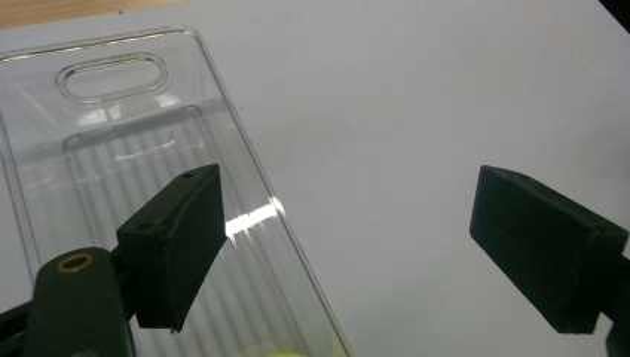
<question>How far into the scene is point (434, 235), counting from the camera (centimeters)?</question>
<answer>25.6 centimeters</answer>
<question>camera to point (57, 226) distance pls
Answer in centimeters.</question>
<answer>19.6 centimeters</answer>
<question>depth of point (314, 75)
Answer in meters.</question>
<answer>0.288 meters</answer>
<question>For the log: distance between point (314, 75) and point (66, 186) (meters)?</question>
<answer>0.204 meters</answer>
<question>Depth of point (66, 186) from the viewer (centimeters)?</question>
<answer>20.4 centimeters</answer>
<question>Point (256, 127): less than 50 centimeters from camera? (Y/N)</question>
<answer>Y</answer>
